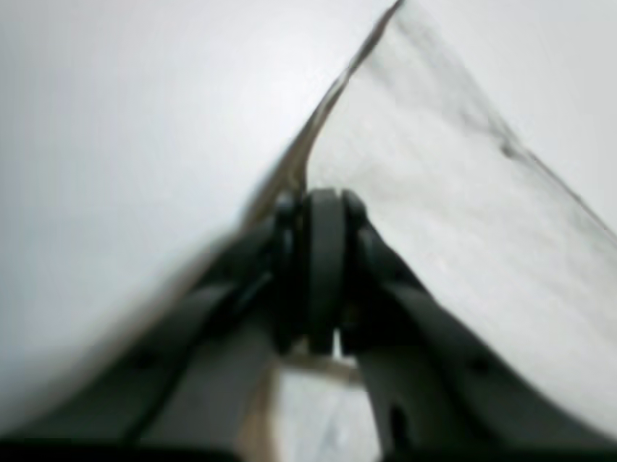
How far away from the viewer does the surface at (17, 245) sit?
That's 10.6 centimeters.
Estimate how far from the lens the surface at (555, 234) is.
It's roughly 18.4 centimeters from the lens.
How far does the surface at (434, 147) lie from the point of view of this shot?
The camera is 16.0 centimeters from the surface at (434, 147).
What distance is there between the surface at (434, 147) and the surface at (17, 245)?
I get 14.6 centimeters.
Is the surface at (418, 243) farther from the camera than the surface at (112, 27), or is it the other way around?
Probably the surface at (418, 243).
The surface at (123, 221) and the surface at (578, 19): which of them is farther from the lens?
I think the surface at (578, 19).
